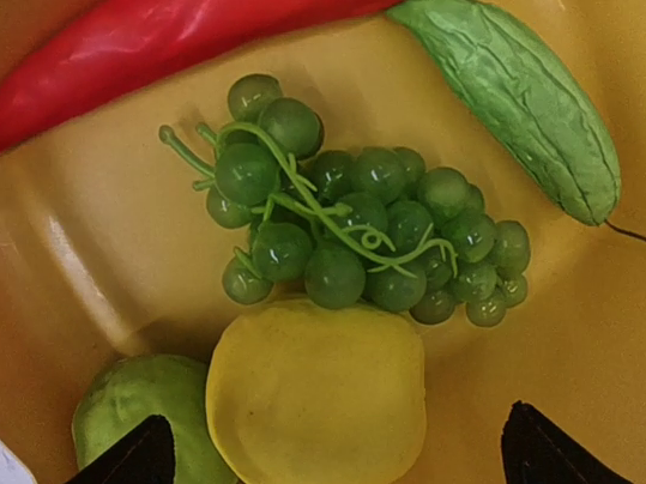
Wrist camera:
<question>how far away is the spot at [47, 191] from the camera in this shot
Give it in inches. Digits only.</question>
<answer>5.4</answer>
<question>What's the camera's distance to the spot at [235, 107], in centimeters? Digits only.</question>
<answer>12.4</answer>
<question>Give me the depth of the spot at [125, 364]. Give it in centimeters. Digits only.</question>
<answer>13.8</answer>
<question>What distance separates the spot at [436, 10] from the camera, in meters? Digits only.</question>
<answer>0.119</answer>
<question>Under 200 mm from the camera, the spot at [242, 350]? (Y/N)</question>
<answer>Y</answer>
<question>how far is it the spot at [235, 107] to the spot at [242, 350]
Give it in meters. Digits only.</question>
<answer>0.075</answer>
